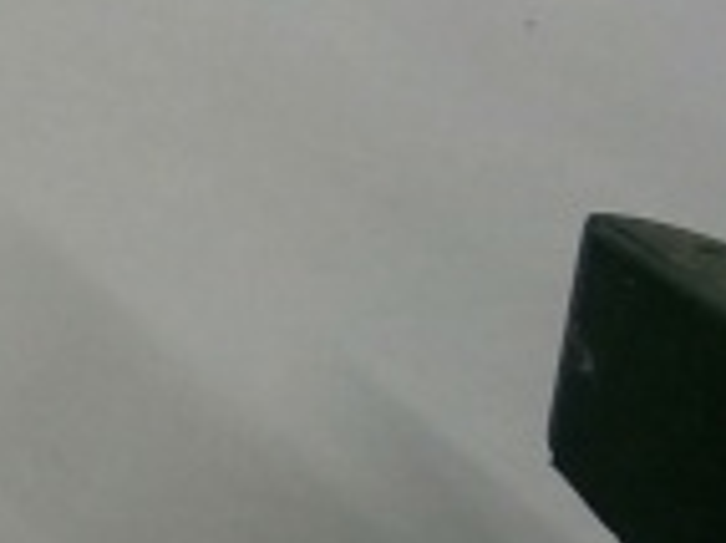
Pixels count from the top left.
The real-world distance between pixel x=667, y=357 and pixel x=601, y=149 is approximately 2.8 inches.
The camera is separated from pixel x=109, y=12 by 6.5 inches.
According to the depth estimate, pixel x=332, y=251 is 5.7 inches from the camera.
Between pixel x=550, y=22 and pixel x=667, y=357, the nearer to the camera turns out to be pixel x=667, y=357.
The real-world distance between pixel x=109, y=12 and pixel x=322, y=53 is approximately 1.3 inches.
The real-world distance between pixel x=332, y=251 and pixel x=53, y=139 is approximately 1.7 inches.
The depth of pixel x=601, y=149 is 6.0 inches.
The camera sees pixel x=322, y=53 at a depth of 6.3 inches.
